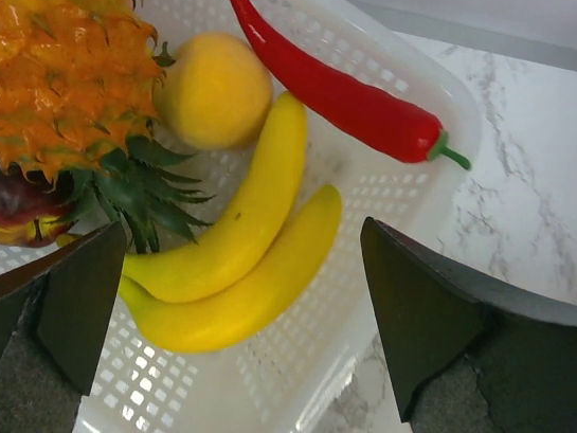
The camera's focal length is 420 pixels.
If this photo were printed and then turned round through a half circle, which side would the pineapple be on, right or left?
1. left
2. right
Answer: 2. right
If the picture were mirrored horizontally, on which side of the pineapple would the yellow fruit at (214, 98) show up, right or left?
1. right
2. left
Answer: 2. left
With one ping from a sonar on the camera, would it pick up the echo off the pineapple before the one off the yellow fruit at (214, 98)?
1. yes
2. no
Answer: 1. yes
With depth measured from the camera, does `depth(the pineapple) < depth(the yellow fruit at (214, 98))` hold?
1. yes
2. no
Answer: 1. yes
